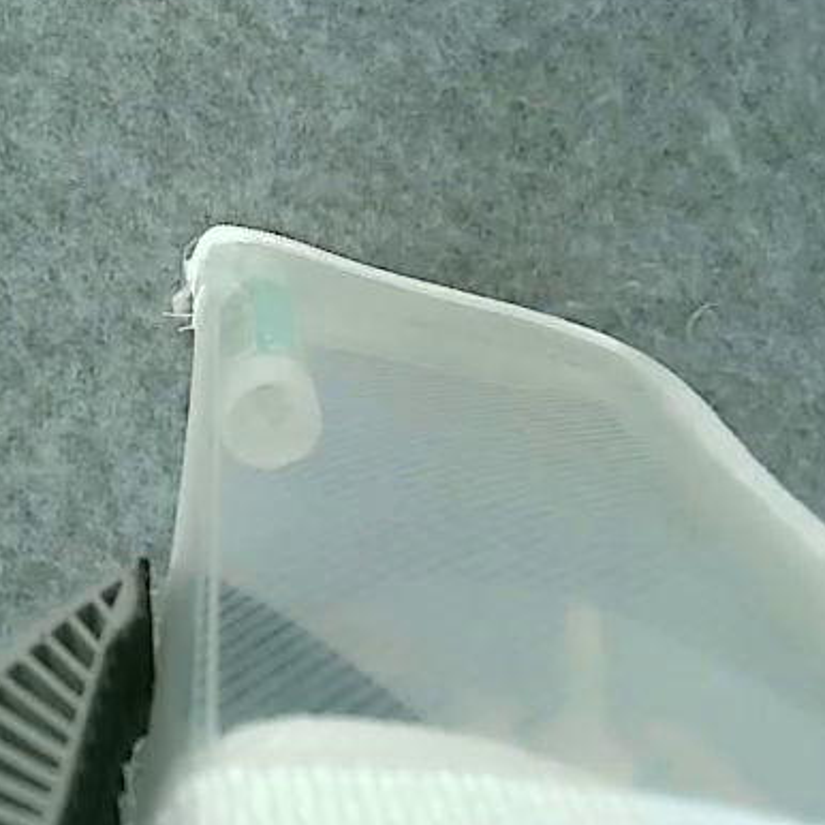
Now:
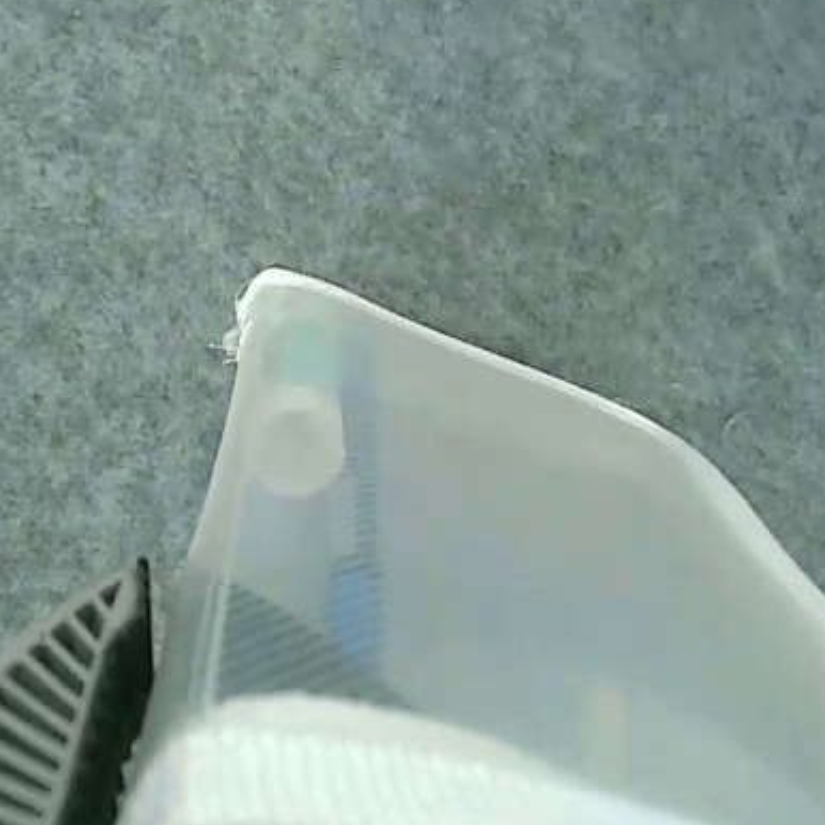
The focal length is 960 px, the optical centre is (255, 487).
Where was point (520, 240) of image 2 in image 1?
[457, 147]
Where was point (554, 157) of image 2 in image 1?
[486, 55]
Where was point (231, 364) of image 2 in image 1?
[166, 301]
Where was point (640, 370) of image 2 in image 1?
[594, 271]
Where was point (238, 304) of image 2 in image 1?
[167, 239]
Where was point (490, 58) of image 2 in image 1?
out of view
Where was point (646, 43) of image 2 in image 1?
out of view
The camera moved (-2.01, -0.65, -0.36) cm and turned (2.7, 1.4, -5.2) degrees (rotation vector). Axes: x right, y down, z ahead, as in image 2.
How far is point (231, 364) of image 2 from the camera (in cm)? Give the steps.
In image 1: (166, 301)
Lens distortion: small
Without the rotation = (166, 301) rotated by (-2.7, -1.4, 5.2) degrees = (158, 339)
Shift in x = 158 − 231 = -73 px
Pixels from centre = 158 − 255 = -97 px
Depth = (focal length × move right − pixels from centre × move ahead) ÷ shift = (960 × (-2.01) − (-97) × (-0.36)) ÷ (-73) = (-1929.6 − 34.92) ÷ (-73) = -1964.52 ÷ (-73) = 26.9 cm
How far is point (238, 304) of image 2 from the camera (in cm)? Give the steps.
In image 1: (167, 239)
Lens distortion: small
Without the rotation = (167, 239) rotated by (-2.7, -1.4, 5.2) degrees = (165, 278)
Shift in x = 165 − 238 = -73 px
Pixels from centre = 165 − 255 = -90 px
Depth = (focal length × move right − pixels from centre × move ahead) ÷ shift = (960 × (-2.01) − (-90) × (-0.36)) ÷ (-73) = (-1929.6 − 32.4) ÷ (-73) = -1962 ÷ (-73) = 26.9 cm
